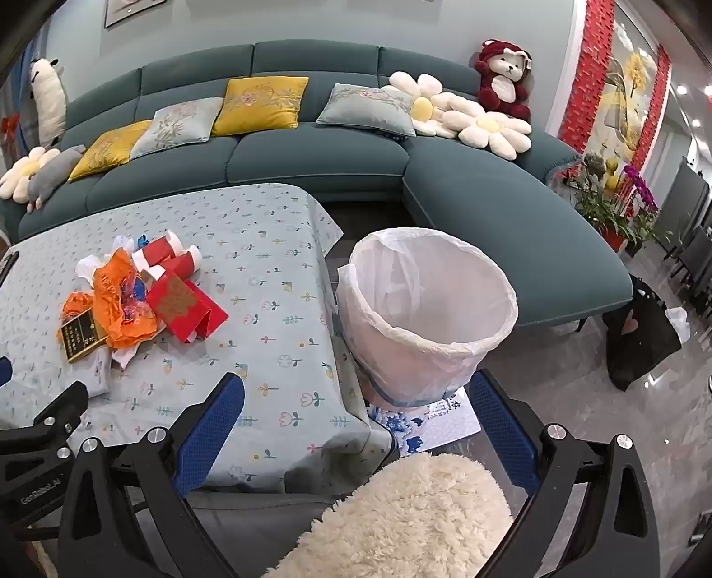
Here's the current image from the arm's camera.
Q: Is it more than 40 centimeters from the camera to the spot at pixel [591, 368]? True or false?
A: True.
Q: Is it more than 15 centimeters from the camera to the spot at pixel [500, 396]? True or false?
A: False.
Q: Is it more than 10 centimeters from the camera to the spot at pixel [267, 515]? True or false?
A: True.
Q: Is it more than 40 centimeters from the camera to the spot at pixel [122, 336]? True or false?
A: False.
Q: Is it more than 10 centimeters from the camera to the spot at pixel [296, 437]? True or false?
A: True.
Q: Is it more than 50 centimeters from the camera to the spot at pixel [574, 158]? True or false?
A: True.
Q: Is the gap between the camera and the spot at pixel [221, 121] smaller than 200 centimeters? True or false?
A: True.
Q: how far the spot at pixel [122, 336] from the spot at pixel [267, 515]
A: Roughly 24.9 centimeters.
